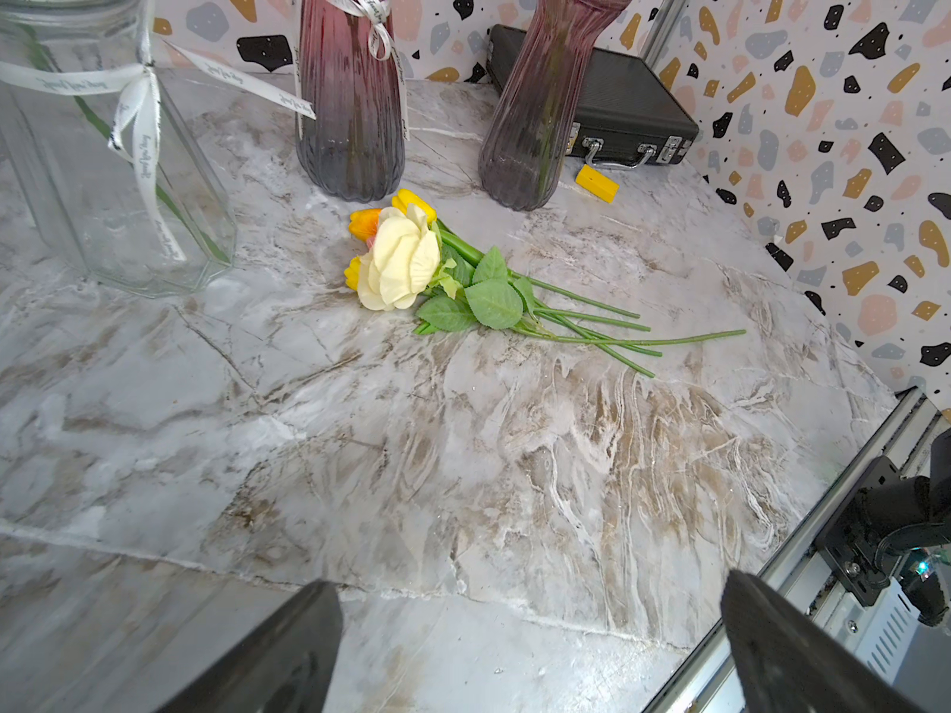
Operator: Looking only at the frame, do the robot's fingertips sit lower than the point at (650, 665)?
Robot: no
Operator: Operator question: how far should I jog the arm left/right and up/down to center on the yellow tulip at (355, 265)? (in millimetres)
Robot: left 148 mm / up 10 mm
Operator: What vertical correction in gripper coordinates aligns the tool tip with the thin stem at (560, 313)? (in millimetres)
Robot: down 56 mm
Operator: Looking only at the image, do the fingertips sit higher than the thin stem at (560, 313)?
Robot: no
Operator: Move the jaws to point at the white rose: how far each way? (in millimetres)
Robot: left 100 mm / up 18 mm
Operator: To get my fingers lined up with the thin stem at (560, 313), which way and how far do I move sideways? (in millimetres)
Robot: right 31 mm
